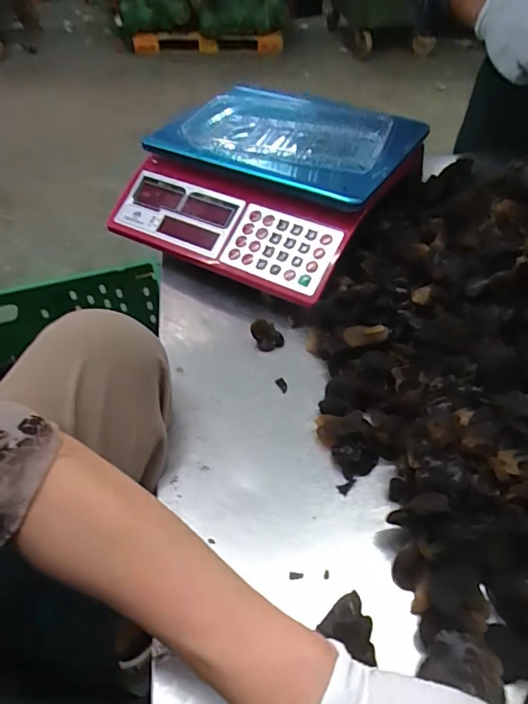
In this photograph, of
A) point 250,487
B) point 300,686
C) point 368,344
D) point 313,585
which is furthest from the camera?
point 368,344

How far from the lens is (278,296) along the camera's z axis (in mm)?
518

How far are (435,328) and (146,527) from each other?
304mm

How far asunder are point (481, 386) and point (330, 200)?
23.9 centimetres

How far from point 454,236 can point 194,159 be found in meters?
0.303

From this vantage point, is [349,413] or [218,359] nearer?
[349,413]

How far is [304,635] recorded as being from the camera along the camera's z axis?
0.799 feet

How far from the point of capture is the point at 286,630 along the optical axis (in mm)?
242

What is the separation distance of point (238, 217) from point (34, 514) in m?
0.395

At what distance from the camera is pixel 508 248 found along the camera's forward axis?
417 mm

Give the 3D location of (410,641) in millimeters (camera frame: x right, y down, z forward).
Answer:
(95, 188, 312)

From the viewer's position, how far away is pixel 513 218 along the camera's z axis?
424 mm

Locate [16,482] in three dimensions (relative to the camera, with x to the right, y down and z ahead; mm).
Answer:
(-118, 62, 229)

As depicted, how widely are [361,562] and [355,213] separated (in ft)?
1.075

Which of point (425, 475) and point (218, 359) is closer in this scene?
point (425, 475)

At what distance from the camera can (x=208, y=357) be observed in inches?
19.73

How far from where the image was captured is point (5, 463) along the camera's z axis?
0.748ft

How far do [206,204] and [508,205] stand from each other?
1.032 feet

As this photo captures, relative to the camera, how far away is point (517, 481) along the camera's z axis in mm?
327

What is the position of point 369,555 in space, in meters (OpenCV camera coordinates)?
(0.077, 0.149, 0.351)

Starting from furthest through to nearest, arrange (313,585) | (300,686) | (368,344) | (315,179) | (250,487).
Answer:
(315,179) > (368,344) > (250,487) > (313,585) > (300,686)

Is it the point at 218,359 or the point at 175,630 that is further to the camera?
the point at 218,359

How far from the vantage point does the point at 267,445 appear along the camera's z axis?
41.8 centimetres
